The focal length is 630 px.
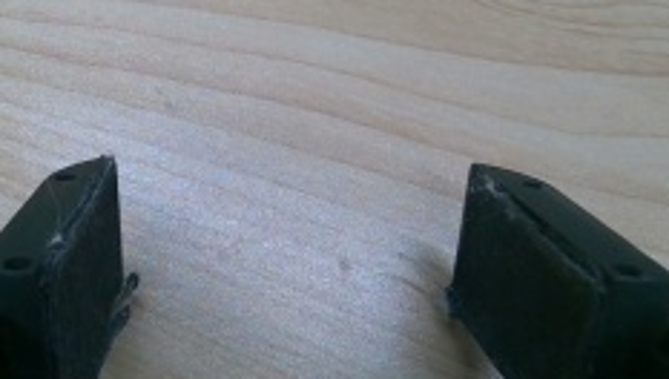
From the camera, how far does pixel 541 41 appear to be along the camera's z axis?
146mm

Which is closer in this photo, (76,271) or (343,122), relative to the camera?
(76,271)

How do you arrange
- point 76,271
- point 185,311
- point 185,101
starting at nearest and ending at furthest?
point 76,271
point 185,311
point 185,101

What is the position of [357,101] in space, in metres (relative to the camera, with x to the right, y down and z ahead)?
(0.004, -0.018, 0.131)

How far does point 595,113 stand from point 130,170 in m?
0.096

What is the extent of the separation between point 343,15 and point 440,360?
0.077m

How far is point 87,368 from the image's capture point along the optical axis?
7.4cm

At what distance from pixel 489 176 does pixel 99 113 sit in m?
0.076

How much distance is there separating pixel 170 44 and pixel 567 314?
9.5 centimetres

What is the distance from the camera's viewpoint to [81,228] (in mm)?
73

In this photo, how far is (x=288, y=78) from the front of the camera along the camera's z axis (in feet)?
0.430

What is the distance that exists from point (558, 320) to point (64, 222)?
0.058 meters

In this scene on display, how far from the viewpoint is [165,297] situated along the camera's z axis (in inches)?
4.15

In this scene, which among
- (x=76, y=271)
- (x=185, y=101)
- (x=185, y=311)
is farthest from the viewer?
(x=185, y=101)

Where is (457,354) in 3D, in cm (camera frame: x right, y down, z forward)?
(2.0, 2.8, 10.9)

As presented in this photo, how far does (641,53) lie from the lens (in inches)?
5.85

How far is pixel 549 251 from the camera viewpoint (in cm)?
7.7

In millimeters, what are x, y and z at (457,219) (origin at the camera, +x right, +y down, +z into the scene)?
(22, 6, 121)

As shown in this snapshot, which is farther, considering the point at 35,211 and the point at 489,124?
the point at 489,124

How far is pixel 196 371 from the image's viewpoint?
0.100 m

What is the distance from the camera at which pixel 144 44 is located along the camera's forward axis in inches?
5.13

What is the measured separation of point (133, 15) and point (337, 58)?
0.151ft

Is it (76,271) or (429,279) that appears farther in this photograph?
(429,279)
